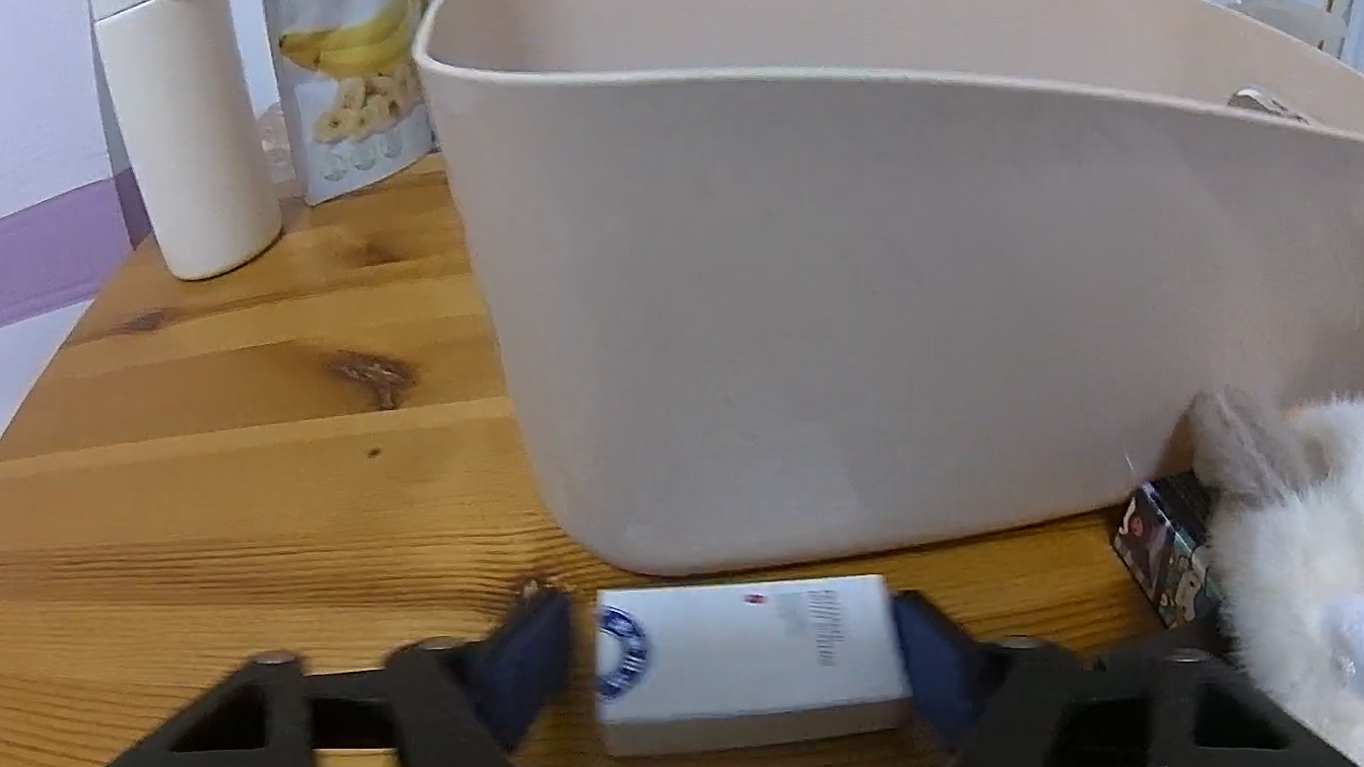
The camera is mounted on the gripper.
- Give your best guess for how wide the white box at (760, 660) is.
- 0.031 m
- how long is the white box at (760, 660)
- 0.055 m
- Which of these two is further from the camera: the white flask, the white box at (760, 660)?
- the white flask
